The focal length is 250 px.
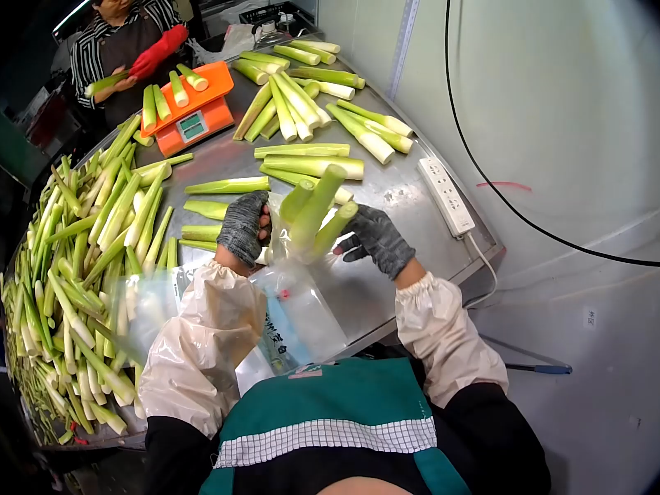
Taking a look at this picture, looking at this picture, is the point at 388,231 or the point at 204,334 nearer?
the point at 204,334

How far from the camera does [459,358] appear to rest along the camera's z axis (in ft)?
0.94

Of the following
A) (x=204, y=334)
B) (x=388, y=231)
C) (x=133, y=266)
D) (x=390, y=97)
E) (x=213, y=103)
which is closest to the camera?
(x=204, y=334)

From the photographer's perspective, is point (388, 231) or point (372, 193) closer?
point (388, 231)

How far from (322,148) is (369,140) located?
0.13 m

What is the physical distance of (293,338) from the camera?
48.7 cm

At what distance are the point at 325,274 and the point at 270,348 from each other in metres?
0.20

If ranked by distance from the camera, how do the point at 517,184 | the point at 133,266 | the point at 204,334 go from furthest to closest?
the point at 133,266 → the point at 517,184 → the point at 204,334

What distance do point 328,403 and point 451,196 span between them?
1.718 feet

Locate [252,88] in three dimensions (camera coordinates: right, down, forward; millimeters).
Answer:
(-267, -532, 703)

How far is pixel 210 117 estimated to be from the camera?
591 millimetres

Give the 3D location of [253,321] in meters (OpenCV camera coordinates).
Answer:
(-0.112, 0.107, 0.348)

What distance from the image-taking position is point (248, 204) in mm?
324

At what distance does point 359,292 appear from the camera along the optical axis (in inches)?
20.74

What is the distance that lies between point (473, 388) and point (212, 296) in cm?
34.9

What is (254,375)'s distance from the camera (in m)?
0.46

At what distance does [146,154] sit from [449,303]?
3.195 feet

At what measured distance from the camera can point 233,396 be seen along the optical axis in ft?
0.99

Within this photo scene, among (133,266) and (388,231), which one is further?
(133,266)

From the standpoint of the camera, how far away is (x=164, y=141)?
576 millimetres

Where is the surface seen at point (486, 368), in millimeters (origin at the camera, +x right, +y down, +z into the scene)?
(212, 166, 268)

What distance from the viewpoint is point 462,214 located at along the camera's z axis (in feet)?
1.76

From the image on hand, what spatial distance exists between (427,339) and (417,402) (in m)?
0.10
